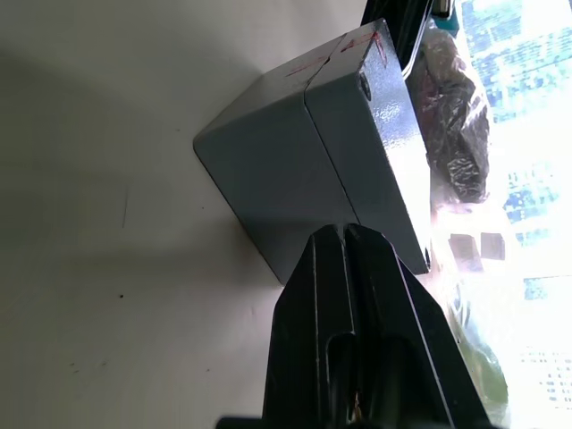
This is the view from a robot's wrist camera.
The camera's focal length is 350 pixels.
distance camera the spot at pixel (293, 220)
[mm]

117

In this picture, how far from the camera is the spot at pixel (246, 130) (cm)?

9.9

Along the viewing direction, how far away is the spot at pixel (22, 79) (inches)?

2.9

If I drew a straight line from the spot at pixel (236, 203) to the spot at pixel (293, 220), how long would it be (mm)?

20

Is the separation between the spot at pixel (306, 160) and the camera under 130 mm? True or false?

True

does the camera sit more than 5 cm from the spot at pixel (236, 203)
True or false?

True

